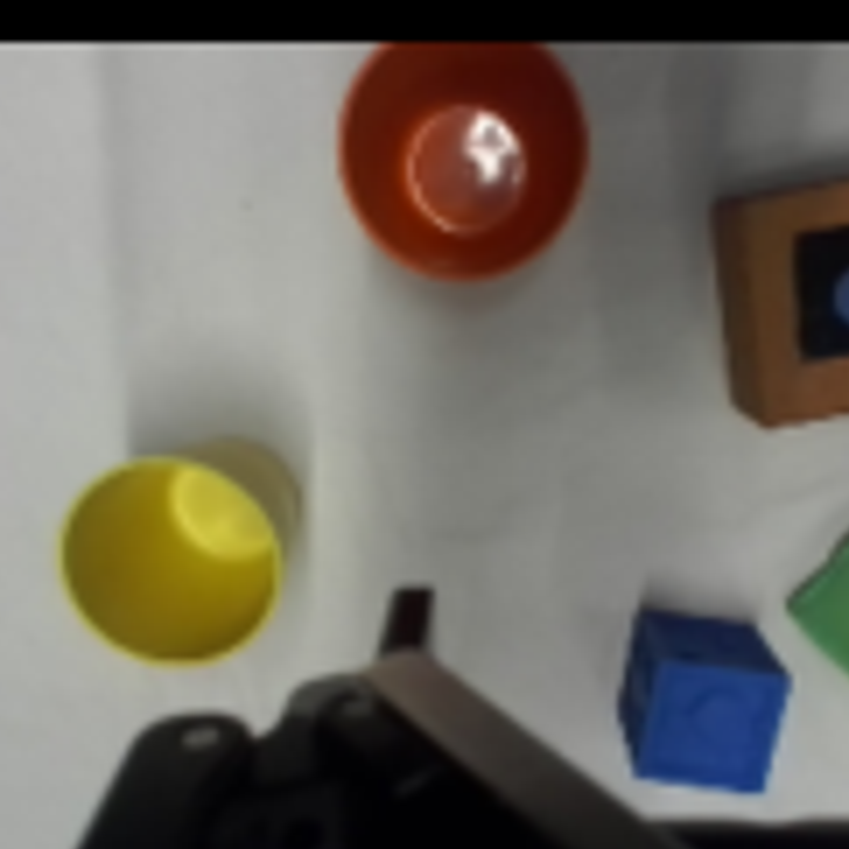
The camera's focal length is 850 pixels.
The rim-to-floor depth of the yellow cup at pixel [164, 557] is 7.5 centimetres.
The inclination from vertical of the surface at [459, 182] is 89 deg.
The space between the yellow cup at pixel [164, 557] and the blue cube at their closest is 14.9 centimetres.
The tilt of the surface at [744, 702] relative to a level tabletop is 1 deg.
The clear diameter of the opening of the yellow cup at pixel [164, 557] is 7.3 centimetres.
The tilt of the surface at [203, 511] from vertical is 86 deg.
